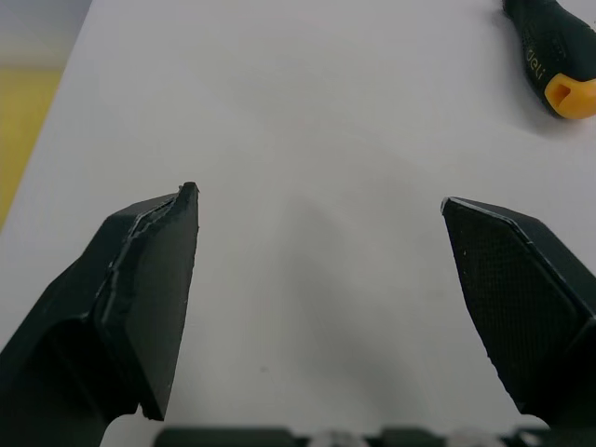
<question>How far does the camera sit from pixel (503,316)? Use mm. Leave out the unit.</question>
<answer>72</answer>
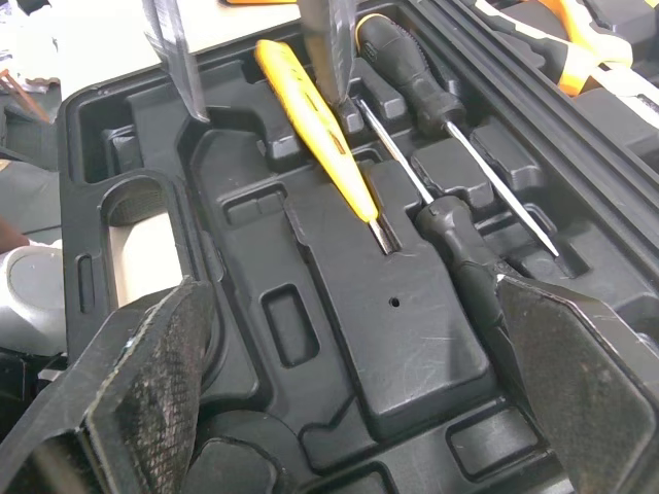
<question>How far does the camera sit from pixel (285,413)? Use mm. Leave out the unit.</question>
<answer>122</answer>
